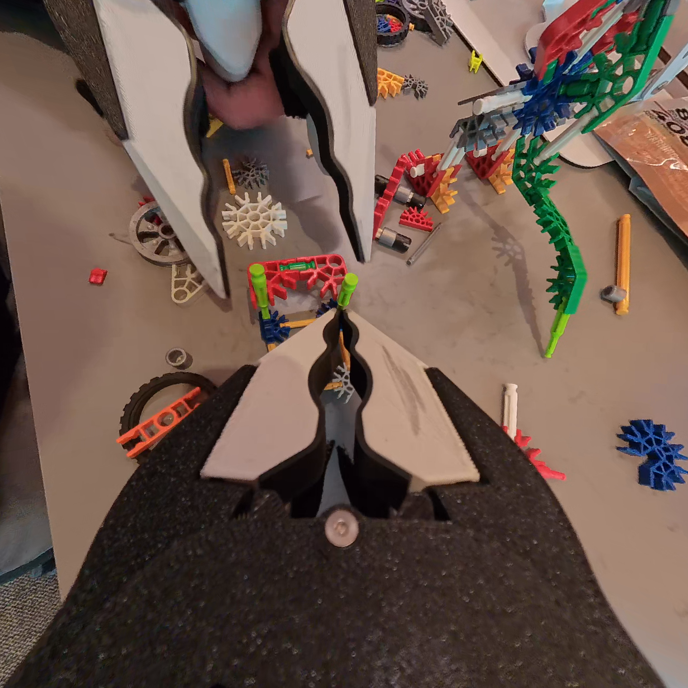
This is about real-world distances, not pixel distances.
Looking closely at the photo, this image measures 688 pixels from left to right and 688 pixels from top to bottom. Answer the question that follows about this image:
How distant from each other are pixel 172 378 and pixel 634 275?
30.8 cm

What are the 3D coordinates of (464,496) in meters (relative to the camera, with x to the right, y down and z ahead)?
(0.025, 0.032, 0.060)

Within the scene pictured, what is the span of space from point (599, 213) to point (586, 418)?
0.534 ft

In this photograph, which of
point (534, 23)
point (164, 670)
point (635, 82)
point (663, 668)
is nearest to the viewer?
point (164, 670)

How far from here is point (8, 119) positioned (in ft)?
0.577

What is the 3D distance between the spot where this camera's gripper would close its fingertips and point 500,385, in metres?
0.101

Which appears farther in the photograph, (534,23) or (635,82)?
(534,23)

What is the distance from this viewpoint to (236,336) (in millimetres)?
157

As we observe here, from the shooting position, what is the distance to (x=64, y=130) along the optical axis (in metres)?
0.179

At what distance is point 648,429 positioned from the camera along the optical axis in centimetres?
16.7

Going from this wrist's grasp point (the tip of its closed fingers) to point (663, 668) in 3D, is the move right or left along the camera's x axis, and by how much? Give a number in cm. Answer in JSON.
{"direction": "right", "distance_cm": 15.1}

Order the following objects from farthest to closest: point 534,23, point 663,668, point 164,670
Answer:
point 534,23
point 663,668
point 164,670

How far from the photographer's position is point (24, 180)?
0.166 m

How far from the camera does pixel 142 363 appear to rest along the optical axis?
14.6 cm

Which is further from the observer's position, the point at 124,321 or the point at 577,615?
the point at 124,321

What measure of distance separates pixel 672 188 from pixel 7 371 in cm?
49.5

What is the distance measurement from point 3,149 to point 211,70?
0.143 meters

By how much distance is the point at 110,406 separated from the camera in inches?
5.46

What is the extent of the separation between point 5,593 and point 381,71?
1.171 meters

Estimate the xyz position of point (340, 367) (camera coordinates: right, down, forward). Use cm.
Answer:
(-0.2, 1.3, 15.8)

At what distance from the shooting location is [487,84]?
0.250 metres

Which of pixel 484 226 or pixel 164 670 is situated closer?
pixel 164 670

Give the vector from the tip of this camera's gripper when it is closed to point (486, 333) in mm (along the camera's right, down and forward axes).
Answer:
(88, 8, 26)

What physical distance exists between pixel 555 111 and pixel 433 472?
18.5 cm

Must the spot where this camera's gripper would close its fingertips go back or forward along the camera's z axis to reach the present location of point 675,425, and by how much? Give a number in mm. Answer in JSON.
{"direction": "forward", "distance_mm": 24}

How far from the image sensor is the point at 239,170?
0.185 m

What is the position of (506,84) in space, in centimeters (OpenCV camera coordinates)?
(14.0, -22.4, 24.8)
